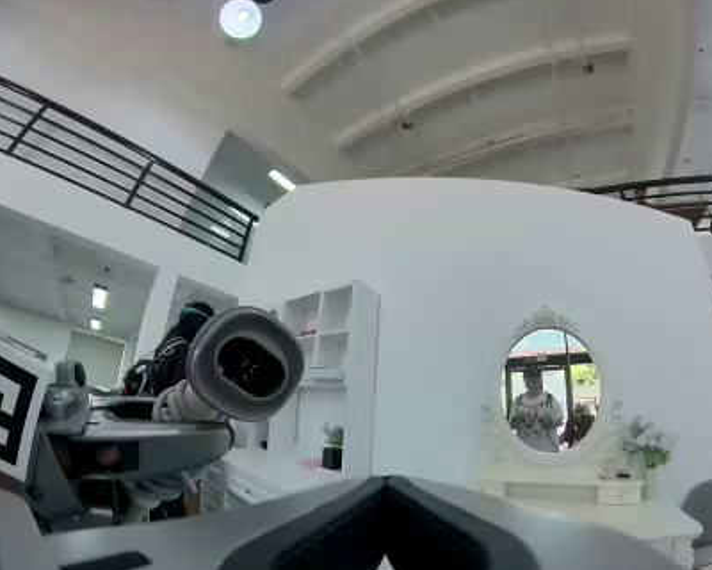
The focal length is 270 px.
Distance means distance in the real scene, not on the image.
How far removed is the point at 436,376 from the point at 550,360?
1.838ft

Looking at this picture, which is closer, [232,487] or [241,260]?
[232,487]

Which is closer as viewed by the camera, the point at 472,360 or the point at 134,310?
the point at 472,360

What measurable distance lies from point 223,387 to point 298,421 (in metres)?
1.867

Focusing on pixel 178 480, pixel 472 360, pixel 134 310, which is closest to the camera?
pixel 178 480

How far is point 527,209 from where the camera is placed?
1.359 m

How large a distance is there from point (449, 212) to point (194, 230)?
311.5 centimetres

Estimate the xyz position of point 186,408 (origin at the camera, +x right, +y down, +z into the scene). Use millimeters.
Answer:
(-123, 82, 163)

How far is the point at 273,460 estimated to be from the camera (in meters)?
1.510

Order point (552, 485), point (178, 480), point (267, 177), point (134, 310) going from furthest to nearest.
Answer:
point (267, 177) > point (134, 310) > point (552, 485) > point (178, 480)

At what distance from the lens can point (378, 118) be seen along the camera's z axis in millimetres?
4468

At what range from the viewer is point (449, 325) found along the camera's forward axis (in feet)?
4.446

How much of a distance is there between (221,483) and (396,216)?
2129mm

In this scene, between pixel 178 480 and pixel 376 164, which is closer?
pixel 178 480

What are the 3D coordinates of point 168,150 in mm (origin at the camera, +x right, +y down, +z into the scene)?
(-2590, -1944, 3333)

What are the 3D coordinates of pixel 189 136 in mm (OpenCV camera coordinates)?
(-2451, -2268, 3609)

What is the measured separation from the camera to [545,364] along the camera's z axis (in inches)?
39.68

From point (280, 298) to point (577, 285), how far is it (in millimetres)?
2202

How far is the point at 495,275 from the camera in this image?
1314 mm

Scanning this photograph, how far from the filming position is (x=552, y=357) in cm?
100.1

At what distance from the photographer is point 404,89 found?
13.748ft

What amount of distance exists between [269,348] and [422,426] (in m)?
1.296

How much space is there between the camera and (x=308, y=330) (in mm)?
1855
